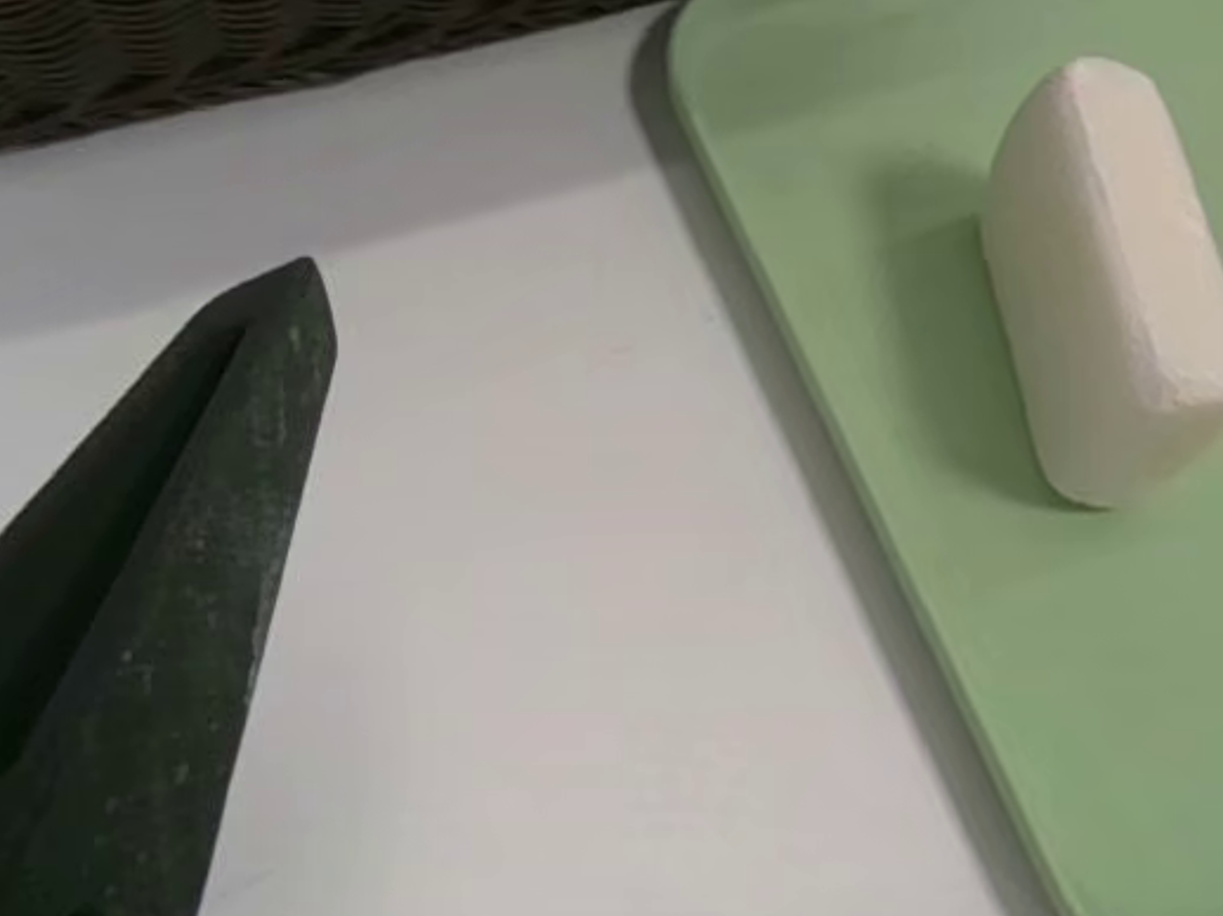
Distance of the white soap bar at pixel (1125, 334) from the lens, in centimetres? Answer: 30.4 centimetres
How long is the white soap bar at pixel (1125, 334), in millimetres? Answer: 90 millimetres
